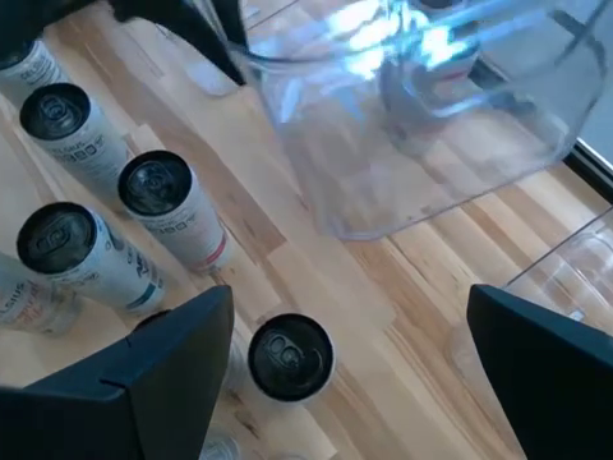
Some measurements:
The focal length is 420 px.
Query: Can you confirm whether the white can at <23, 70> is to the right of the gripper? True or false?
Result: false
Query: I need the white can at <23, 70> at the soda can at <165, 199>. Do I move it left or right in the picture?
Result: right
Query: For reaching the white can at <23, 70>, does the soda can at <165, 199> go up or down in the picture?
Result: up
